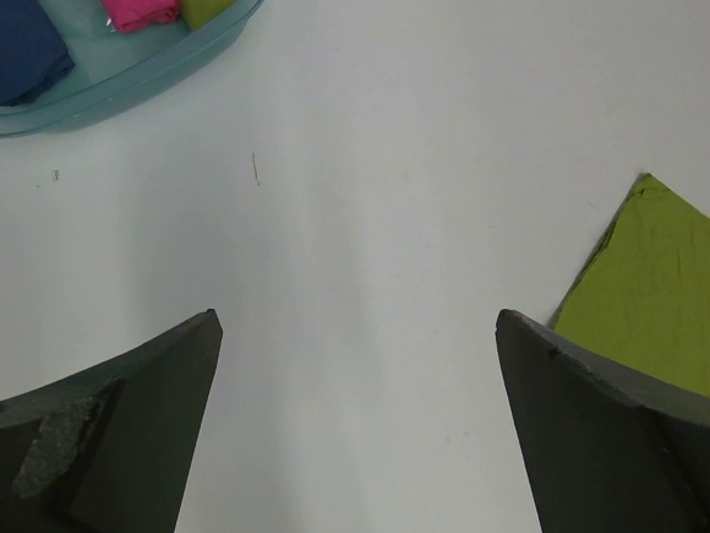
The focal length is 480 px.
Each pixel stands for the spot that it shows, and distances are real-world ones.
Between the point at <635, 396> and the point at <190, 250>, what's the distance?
Straight line: 315 mm.

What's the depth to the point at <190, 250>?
The camera is 345 mm from the point at <190, 250>.

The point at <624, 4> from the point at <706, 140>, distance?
The distance is about 136 mm.

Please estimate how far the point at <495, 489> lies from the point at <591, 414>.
My estimate is 307 mm.

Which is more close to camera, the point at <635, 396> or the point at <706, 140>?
It looks like the point at <635, 396> is nearer.

